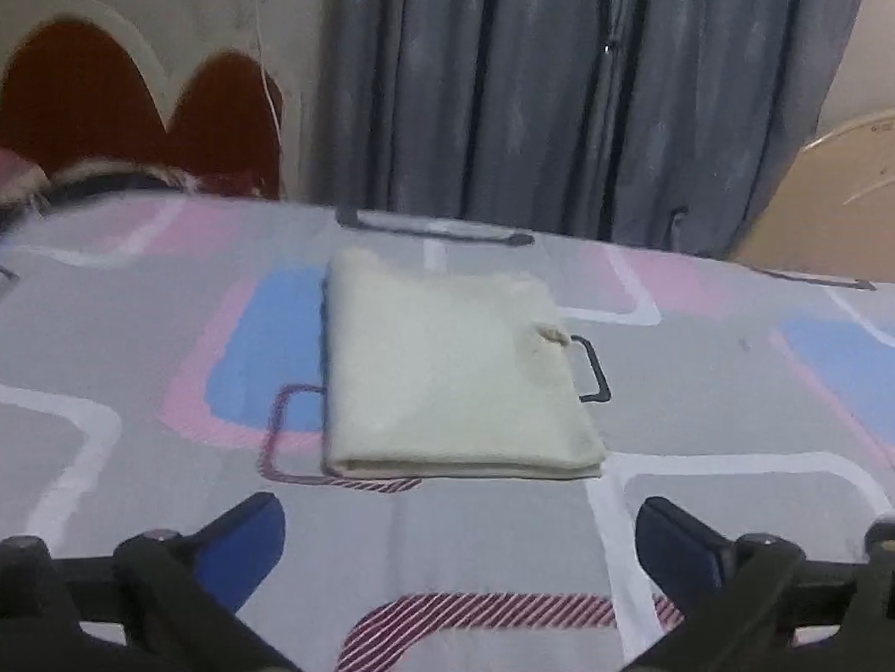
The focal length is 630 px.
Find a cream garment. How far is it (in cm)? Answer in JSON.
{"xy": [453, 374], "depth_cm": 44.8}
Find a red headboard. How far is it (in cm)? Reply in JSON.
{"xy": [140, 111], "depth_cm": 151.0}
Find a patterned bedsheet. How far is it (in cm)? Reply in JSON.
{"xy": [55, 450], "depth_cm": 34.7}
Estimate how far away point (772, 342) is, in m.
0.648
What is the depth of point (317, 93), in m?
1.562
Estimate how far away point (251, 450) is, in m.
0.391
